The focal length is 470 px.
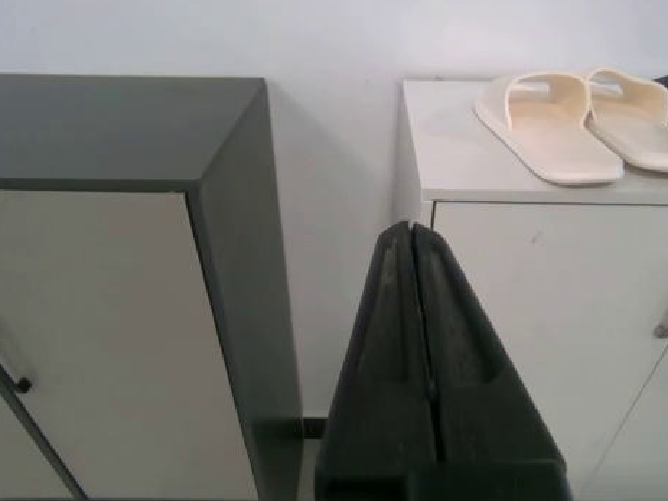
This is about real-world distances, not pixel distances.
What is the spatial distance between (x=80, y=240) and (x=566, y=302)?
1.432 feet

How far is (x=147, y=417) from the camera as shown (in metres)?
0.572

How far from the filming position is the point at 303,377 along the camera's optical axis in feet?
3.263

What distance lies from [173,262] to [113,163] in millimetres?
92

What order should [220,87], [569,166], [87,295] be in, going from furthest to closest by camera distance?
1. [220,87]
2. [87,295]
3. [569,166]

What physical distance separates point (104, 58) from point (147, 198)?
13.30 inches

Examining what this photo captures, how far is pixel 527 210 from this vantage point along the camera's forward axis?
371 mm

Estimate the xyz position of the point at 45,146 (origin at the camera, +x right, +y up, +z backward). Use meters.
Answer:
(-0.252, 0.091, -0.435)

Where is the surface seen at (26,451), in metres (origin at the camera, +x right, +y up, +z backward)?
(-0.399, -0.262, -0.641)

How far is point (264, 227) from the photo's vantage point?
2.050 ft

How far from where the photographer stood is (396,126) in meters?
0.654

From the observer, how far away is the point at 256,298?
0.582m

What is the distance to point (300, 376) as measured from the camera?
0.989 meters

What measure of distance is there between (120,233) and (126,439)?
0.332m

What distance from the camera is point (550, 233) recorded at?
38.3 centimetres

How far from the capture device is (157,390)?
21.03 inches

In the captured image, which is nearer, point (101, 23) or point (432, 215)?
point (432, 215)

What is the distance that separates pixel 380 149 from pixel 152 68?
313 mm

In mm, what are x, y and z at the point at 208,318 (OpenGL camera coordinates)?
(-117, -64, -455)

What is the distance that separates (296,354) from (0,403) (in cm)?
48.7

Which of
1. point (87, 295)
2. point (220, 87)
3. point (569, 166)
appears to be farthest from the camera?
point (220, 87)

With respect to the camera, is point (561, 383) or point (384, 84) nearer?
point (561, 383)

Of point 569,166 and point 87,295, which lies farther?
point 87,295
